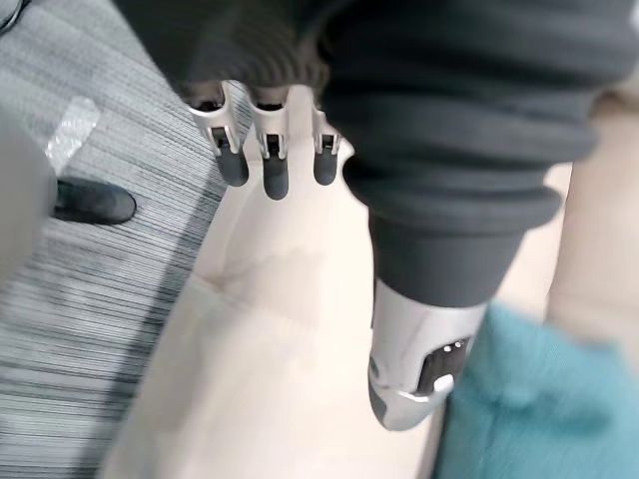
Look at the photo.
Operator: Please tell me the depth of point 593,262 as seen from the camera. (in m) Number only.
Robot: 0.55
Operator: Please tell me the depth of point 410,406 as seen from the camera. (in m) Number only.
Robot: 0.09
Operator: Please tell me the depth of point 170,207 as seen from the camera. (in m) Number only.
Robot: 0.56
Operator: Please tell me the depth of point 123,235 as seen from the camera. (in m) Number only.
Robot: 0.52
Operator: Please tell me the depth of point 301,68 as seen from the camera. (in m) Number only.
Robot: 0.07
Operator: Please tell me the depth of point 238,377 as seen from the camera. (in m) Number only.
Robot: 0.27
